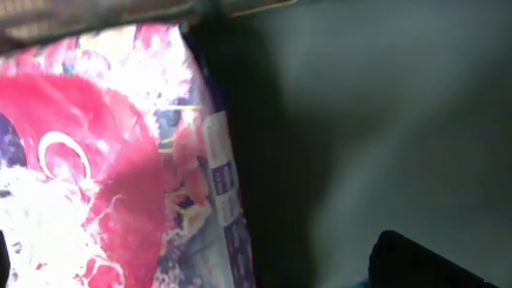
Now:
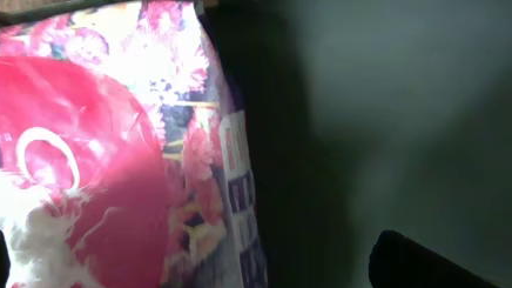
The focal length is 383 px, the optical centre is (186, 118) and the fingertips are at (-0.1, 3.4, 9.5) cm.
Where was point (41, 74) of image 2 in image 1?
[56, 88]
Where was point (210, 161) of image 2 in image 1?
[197, 153]
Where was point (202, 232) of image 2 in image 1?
[192, 211]
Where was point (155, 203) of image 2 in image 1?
[153, 190]
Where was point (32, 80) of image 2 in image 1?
[48, 93]
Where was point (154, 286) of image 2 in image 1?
[155, 257]
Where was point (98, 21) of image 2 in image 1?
[100, 44]
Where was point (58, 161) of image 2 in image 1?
[72, 159]
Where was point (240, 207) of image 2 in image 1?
[222, 190]
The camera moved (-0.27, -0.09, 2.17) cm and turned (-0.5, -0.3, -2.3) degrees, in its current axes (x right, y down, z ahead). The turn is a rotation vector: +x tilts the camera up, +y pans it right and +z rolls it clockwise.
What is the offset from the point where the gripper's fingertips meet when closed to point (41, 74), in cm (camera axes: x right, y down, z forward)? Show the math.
Match in image 1: (56, 88)
Lens distortion: small
Corrected for the turn = (56, 88) rotated by (0.5, 0.3, 2.3) degrees = (60, 80)
Parallax in x = 60 - 41 = 19 px
Pixels from centre = 60 - 186 = -126 px
Depth = (focal length * move right - pixels from centre * move ahead) / parallax = (383 * (-0.27) - (-126) * 2.17) / 19 = (-103.41 - (-273.42)) / 19 = 170.01 / 19 = 8.9 cm
Right of the camera = (x - centre x) * depth / focal length = (41 - 186) * 8.9 / 383 = -3.4 cm
Down from the camera = (y - centre y) * depth / focal length = (74 - 118) * 8.9 / 383 = -1.0 cm
From the fingertips = (right, down, depth) - fingertips = (-3.4, -1.0, 8.9) - (-0.1, 3.4, 9.5) = (-3.3, -4.4, -0.6) cm
Between the fingers? no
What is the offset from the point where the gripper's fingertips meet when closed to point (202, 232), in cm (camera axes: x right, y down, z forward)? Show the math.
Match in image 1: (192, 211)
Lens distortion: small
Corrected for the turn = (192, 211) rotated by (0.5, 0.3, 2.3) degrees = (190, 208)
Parallax in y = 208 - 232 = -24 px
Pixels from centre = 208 - 118 = 90 px
Depth = (focal length * move down - pixels from centre * move ahead) / parallax = (383 * (-0.09) - 90 * 2.17) / (-24) = (-34.47 - 195.3) / (-24) = -229.77 / (-24) = 9.6 cm
Right of the camera = (x - centre x) * depth / focal length = (202 - 186) * 9.6 / 383 = 0.4 cm
Down from the camera = (y - centre y) * depth / focal length = (232 - 118) * 9.6 / 383 = 2.9 cm
From the fingertips = (right, down, depth) - fingertips = (0.4, 2.9, 9.6) - (-0.1, 3.4, 9.5) = (0.5, -0.5, 0.1) cm
Between the fingers? yes
